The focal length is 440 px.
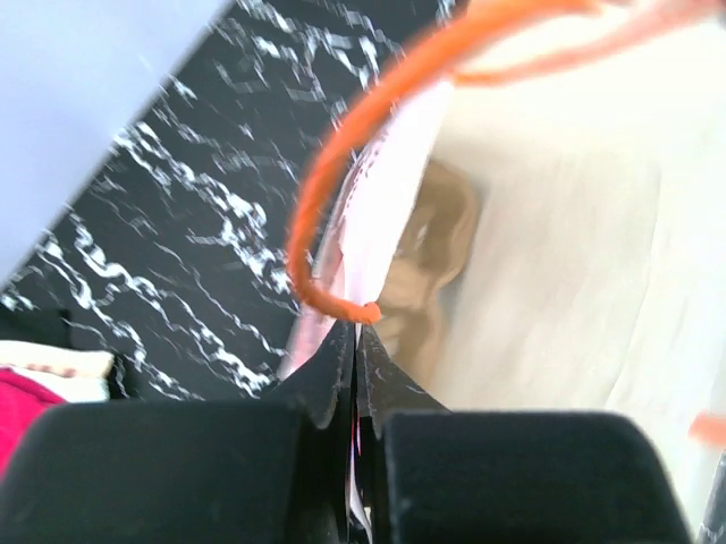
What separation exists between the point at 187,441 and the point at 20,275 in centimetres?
62.6

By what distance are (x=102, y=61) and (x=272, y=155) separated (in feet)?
0.638

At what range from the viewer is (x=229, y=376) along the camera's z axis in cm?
44.9

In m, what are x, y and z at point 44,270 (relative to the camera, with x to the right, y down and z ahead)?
(-0.375, -0.007, 0.512)

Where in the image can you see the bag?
(556, 261)

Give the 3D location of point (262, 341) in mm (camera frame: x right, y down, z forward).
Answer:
(-103, 66, 448)

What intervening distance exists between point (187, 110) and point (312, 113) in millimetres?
153

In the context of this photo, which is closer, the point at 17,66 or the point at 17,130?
the point at 17,66

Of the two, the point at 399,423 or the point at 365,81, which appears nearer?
the point at 399,423

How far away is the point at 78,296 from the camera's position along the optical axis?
1.635ft

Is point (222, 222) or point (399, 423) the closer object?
point (399, 423)

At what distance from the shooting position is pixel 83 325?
49.1 centimetres

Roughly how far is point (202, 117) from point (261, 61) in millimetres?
93

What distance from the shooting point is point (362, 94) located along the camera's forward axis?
18.51 inches

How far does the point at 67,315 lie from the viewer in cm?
49.7

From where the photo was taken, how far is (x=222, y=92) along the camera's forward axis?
0.504 meters

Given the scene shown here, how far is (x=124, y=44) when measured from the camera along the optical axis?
45.7 centimetres

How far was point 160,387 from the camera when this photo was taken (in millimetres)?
462
